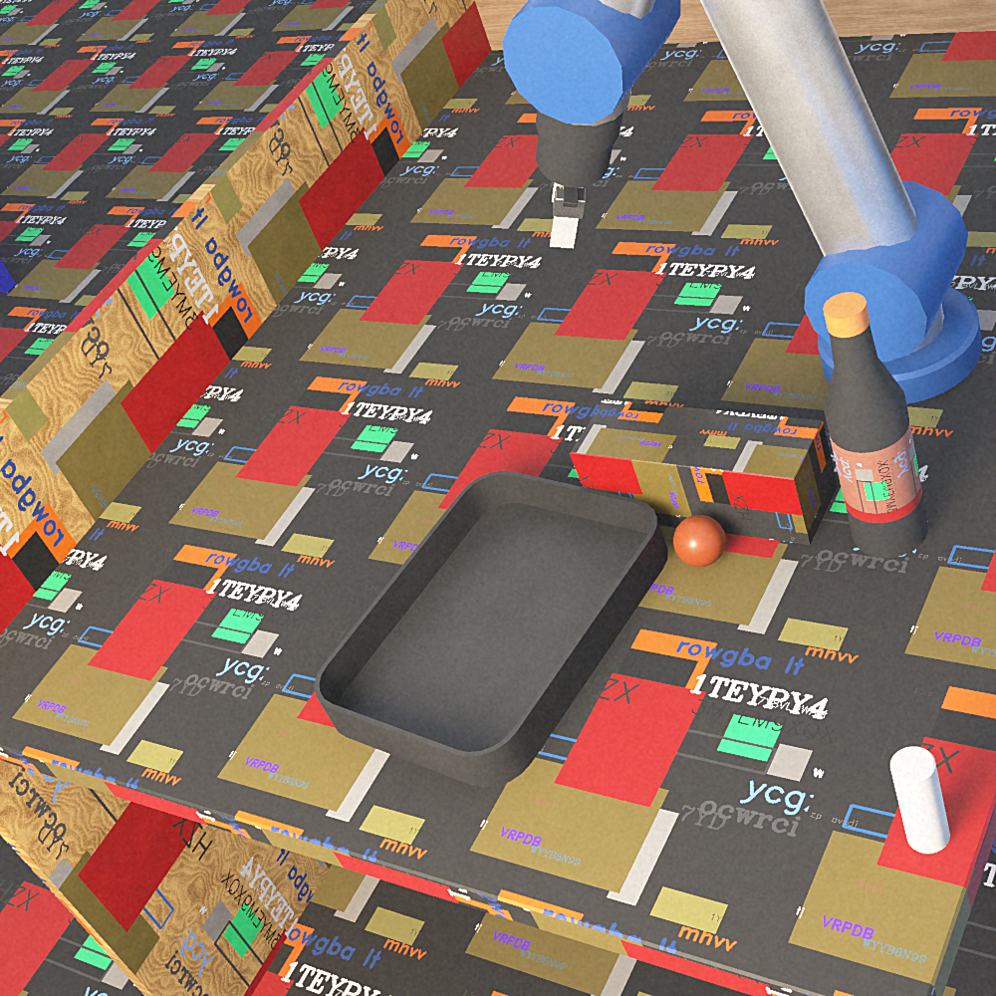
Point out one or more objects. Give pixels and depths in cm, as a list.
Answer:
- box (711, 466): 125.4 cm
- tray (493, 625): 130.5 cm

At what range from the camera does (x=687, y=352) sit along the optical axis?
1.50m

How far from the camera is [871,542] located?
48.14 inches

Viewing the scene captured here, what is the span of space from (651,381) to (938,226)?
307 millimetres

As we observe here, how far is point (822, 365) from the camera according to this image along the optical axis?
1397 millimetres

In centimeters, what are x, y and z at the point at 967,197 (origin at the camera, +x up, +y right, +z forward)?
(29.7, 46.5, 153.4)

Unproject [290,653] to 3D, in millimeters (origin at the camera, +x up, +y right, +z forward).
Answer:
(-137, -182, 1362)

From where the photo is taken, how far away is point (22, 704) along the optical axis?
1.42 metres

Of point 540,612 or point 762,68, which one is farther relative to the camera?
point 540,612

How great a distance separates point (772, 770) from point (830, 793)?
0.154ft

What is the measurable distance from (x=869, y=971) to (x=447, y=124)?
130.1cm

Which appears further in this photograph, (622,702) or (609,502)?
(609,502)

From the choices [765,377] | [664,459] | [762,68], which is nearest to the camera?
[762,68]

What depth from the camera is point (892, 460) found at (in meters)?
1.16

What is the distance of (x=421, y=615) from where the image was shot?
1.34 metres

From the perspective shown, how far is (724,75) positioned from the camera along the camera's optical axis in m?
1.85

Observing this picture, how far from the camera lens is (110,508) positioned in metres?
1.60

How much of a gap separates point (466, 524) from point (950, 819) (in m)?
0.52
